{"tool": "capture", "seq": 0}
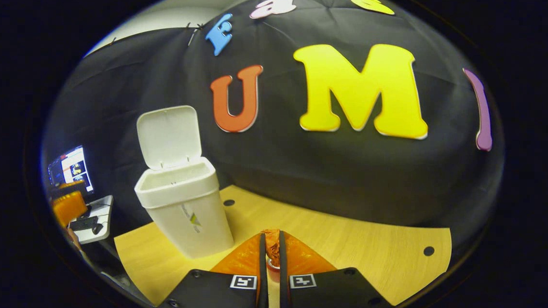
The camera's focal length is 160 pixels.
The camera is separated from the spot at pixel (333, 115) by 15 in.
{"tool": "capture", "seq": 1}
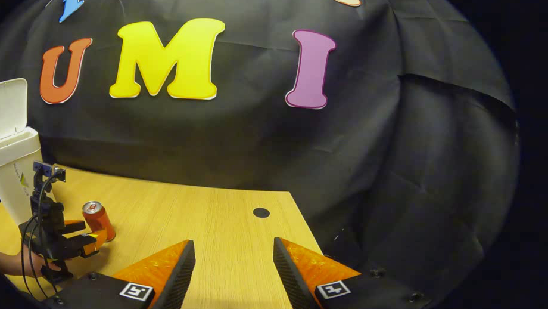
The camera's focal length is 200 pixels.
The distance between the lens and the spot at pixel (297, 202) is 30 in.
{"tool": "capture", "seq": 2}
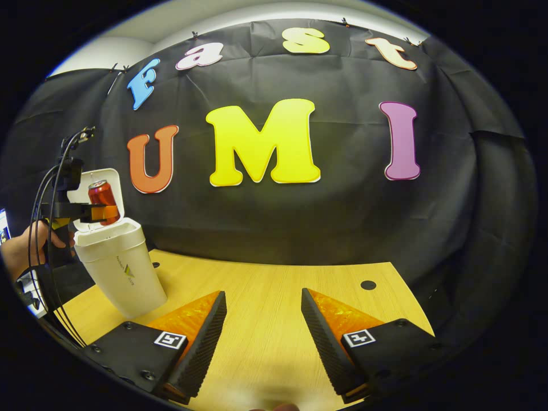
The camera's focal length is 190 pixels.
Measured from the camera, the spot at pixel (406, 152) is 17 in away.
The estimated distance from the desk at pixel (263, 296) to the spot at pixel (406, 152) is 27 in.
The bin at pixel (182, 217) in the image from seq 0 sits 11 in from the camera.
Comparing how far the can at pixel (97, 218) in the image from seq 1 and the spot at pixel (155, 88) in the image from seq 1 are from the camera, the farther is the spot at pixel (155, 88) in the image from seq 1.
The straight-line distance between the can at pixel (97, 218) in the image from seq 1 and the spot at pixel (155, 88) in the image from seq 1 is 17 in.
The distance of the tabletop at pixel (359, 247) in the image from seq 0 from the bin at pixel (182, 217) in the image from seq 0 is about 19 in.
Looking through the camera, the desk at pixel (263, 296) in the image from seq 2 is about 19 in away.
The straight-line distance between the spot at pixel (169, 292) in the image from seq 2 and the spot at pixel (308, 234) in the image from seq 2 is 21 in.
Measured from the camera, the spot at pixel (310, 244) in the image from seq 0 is 15 in away.
